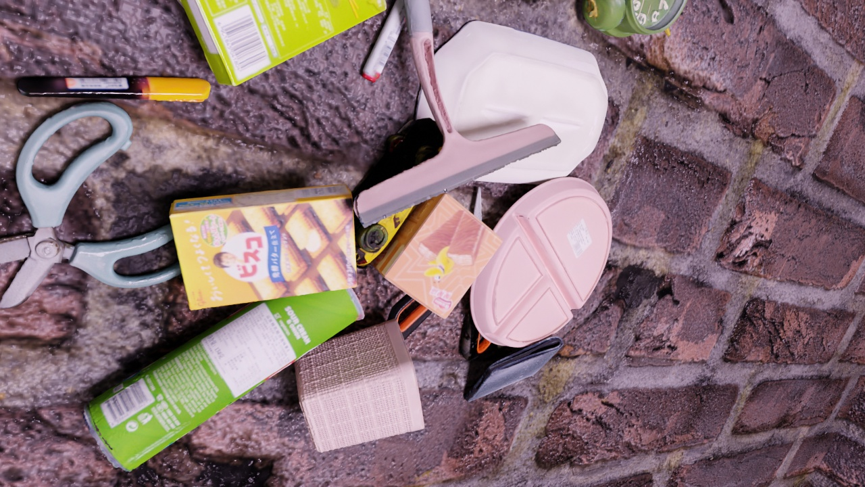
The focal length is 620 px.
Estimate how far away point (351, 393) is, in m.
0.58
